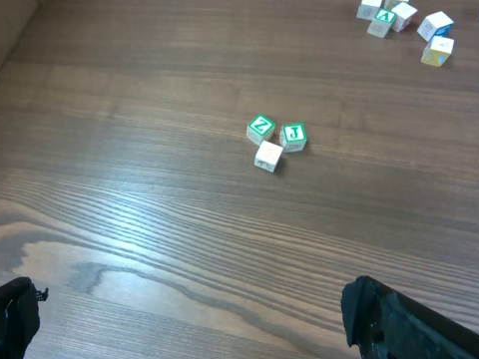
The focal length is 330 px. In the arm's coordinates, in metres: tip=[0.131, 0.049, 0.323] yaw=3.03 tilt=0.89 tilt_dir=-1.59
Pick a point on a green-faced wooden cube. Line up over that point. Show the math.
Green-faced wooden cube: pixel (292, 138)
Spot straight below the gripper: (224, 320)
Offset right in the picture: about 0.104 m
Offset up in the picture: about 0.239 m
Picture right, in the arm's axes = (cos(yaw), sin(yaw)) = (cos(3.03), sin(3.03)) = (-0.994, 0.111)
Picture up, in the arm's axes = (-sin(yaw), cos(yaw)) = (-0.111, -0.994)
Move = offset right * picture right + offset up * picture up = 0.104 * (-0.994, 0.111) + 0.239 * (-0.111, -0.994) = (-0.130, -0.226) m
New position = tip + move = (0.131, 0.049) + (-0.130, -0.226) = (0.001, -0.177) m
Distance to move = sqrt((-0.130)^2 + (-0.226)^2) = 0.261 m
Lined up already (within 0.02 m)? 0.261 >= 0.02, so no
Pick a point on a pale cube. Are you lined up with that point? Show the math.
Pale cube: pixel (268, 154)
Spot straight below the gripper: (224, 320)
Offset right in the picture: about 0.068 m
Offset up in the picture: about 0.215 m
Picture right, in the arm's axes = (cos(yaw), sin(yaw)) = (cos(3.03), sin(3.03)) = (-0.994, 0.111)
Picture up, in the arm's axes = (-sin(yaw), cos(yaw)) = (-0.111, -0.994)
Move = offset right * picture right + offset up * picture up = 0.068 * (-0.994, 0.111) + 0.215 * (-0.111, -0.994) = (-0.091, -0.206) m
New position = tip + move = (0.131, 0.049) + (-0.091, -0.206) = (0.040, -0.157) m
Distance to move = sqrt((-0.091)^2 + (-0.206)^2) = 0.225 m
Lined up (within 0.02 m)? 0.225 >= 0.02, so no
